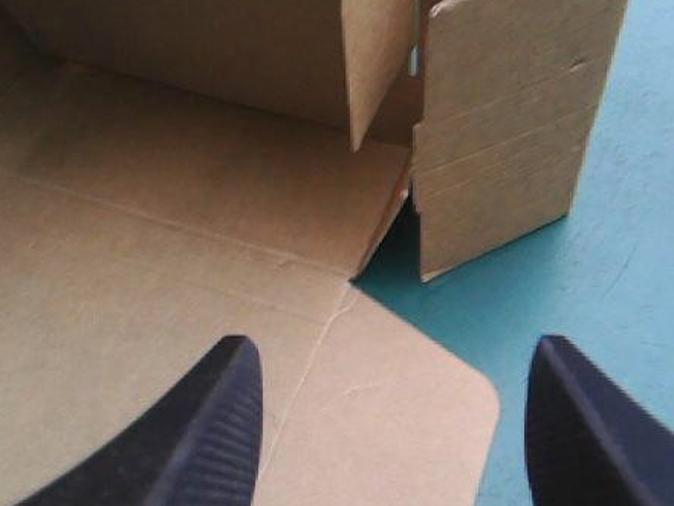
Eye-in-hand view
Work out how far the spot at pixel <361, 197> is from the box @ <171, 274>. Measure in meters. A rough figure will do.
0.12 m

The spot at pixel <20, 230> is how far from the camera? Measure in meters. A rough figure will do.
0.46 m

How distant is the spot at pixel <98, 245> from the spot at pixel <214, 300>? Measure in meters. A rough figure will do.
0.08 m

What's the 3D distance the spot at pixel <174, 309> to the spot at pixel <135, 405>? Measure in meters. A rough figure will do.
0.05 m

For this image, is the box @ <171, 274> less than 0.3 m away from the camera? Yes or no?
No

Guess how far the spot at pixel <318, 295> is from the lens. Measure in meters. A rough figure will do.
0.42 m

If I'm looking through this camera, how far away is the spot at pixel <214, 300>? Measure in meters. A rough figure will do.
0.42 m

